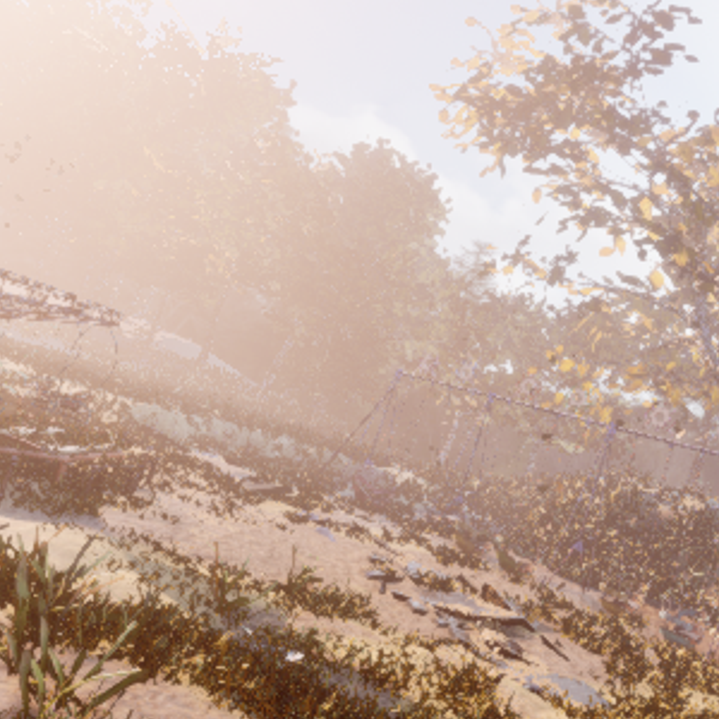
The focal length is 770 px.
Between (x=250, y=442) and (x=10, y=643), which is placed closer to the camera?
(x=10, y=643)

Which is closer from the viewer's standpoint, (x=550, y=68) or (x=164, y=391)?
(x=550, y=68)

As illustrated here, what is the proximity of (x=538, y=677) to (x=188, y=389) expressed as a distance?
47.8m

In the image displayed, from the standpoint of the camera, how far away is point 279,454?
41.2m

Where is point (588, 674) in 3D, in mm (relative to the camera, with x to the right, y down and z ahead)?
(5009, 6775, 16337)

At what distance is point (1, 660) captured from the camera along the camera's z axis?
8696 millimetres

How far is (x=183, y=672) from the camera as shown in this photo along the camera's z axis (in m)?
9.55

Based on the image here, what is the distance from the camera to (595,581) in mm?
29856

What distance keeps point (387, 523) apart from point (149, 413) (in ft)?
40.4

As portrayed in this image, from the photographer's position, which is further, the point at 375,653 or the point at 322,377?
the point at 322,377

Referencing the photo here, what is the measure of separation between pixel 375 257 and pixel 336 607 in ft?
217

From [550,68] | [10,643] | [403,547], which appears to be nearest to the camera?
[10,643]

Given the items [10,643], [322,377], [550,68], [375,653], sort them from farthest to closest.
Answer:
[322,377] → [550,68] → [375,653] → [10,643]

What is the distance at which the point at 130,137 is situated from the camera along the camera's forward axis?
74.3m

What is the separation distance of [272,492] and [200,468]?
8.65 feet

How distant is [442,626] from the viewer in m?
16.6

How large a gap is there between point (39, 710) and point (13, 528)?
6.89m

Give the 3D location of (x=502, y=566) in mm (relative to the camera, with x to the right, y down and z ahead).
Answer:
(5268, 7425, 27467)

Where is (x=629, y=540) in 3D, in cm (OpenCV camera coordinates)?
(1165, 770, 3200)

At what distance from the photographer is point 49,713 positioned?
23.9 ft

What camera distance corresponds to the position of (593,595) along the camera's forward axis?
91.9ft

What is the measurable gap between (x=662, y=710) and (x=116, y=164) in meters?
73.1

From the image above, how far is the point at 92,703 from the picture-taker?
7.52 m
